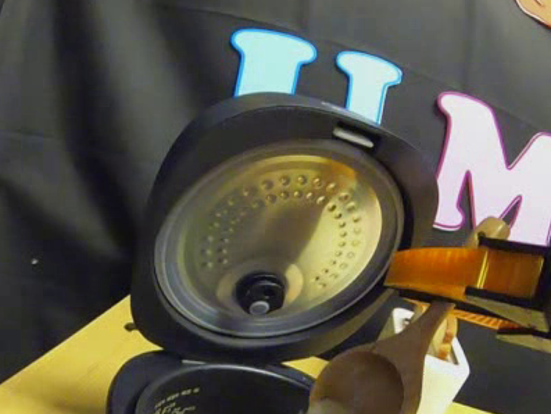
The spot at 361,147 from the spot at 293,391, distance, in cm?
25.0 centimetres.
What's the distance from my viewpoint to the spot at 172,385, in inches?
13.2 inches.
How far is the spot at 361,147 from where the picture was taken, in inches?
12.3 inches.
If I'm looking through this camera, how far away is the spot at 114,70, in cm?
83.3 centimetres.
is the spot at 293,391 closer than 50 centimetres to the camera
Yes.
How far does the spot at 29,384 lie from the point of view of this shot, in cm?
44.6 centimetres.
